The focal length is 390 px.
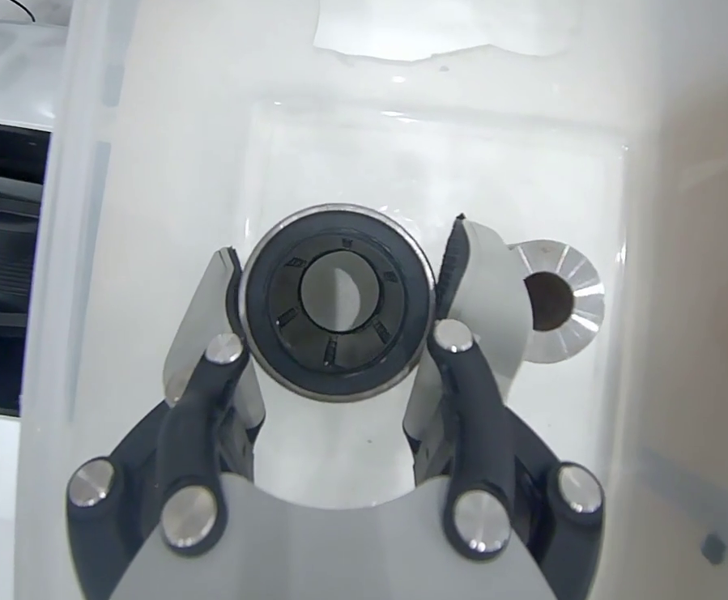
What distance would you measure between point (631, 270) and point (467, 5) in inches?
5.02

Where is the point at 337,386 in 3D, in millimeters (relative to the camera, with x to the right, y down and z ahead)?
(-8, 22, 103)

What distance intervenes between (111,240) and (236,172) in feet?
0.27

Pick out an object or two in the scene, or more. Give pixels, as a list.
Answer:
- clear plastic bin (78, 164)
- black round bearing (339, 300)

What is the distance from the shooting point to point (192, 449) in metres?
0.07

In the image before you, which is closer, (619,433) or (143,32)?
(143,32)

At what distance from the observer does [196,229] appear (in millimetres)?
146

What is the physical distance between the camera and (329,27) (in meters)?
0.11

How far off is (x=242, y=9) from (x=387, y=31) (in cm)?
4.4

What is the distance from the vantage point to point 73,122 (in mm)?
68

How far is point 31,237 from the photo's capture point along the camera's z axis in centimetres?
45.4

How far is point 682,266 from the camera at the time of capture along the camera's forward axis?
14.1cm

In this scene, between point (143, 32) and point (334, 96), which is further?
point (334, 96)

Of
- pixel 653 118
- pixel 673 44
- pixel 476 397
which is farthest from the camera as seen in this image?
pixel 653 118

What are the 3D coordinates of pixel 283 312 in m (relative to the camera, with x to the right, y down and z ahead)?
(-0.023, 0.004, 0.105)

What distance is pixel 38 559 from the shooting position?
0.249 ft

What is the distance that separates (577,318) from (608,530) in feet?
0.37

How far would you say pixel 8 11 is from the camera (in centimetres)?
47.7
